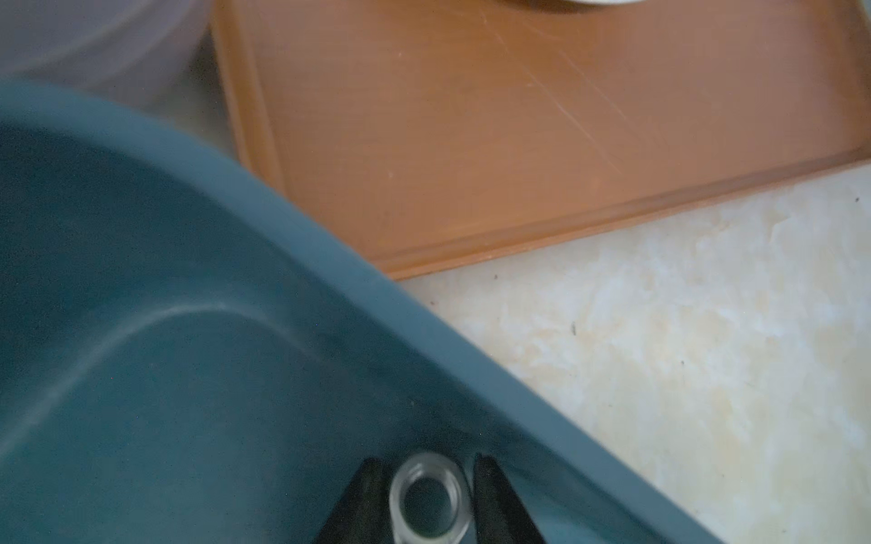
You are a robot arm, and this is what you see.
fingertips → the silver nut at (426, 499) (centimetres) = 1.0
